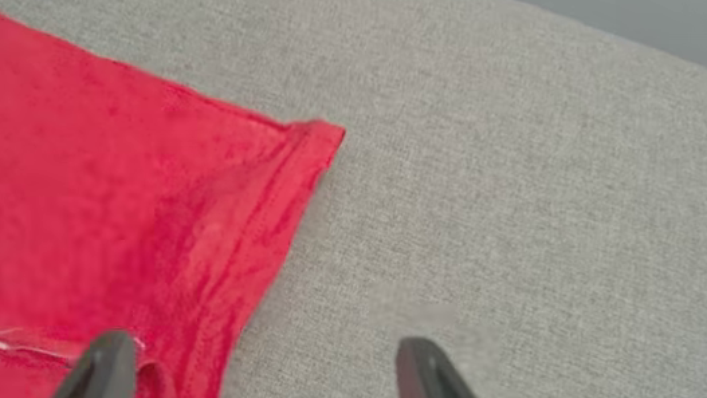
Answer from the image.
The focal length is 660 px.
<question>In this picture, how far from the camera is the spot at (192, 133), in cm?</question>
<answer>27.6 centimeters</answer>
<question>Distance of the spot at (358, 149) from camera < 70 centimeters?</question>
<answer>yes</answer>
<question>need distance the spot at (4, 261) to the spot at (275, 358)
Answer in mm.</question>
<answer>106 millimeters</answer>
